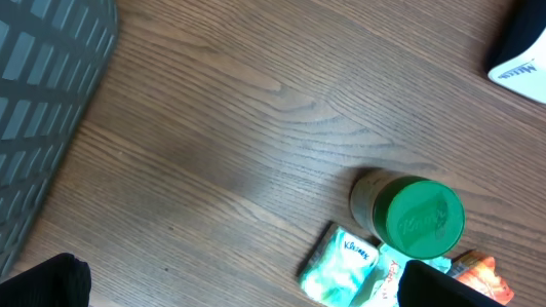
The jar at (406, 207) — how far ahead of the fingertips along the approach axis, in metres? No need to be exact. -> ~0.15 metres
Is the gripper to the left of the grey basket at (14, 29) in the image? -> nope
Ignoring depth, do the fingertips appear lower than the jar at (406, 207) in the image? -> yep
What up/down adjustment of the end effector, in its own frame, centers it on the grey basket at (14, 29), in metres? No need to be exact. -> up by 0.06 metres
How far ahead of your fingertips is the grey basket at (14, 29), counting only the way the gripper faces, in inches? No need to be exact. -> ~4 inches
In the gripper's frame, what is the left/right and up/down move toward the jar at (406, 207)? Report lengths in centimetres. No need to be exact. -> right by 13 centimetres, down by 8 centimetres
